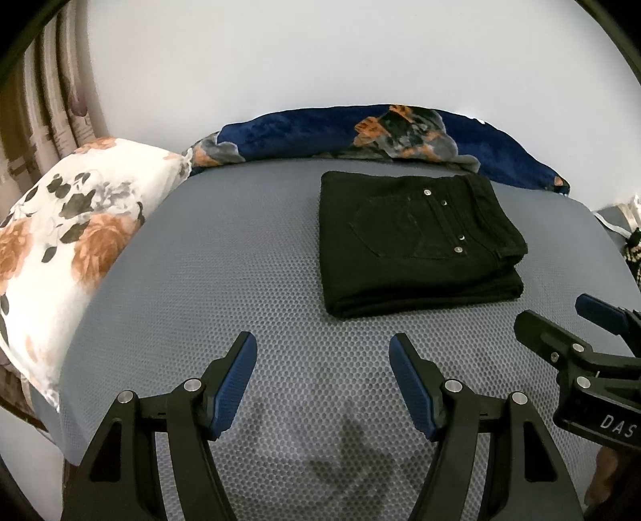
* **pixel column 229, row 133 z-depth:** 48 cm
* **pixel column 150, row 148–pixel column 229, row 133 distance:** 23 cm
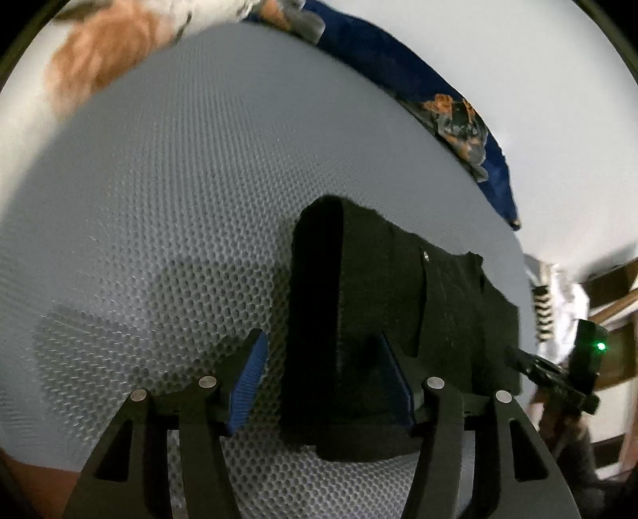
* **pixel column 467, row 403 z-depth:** 7 cm
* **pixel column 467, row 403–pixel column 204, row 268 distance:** 15 cm
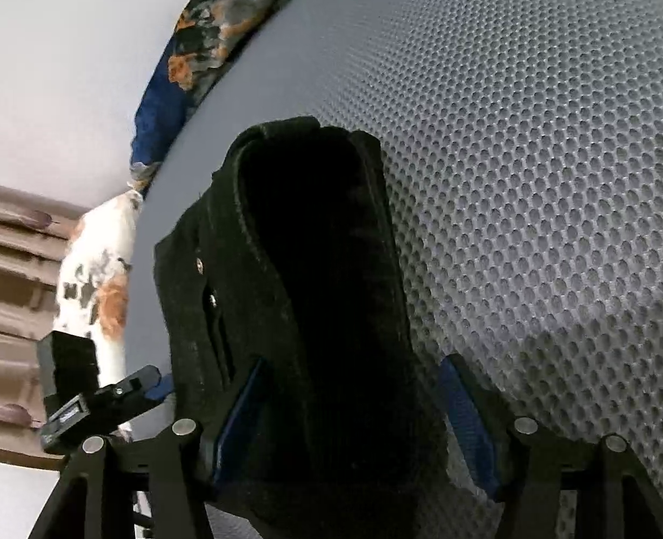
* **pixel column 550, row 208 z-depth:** 10 cm
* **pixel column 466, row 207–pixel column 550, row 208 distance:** 3 cm
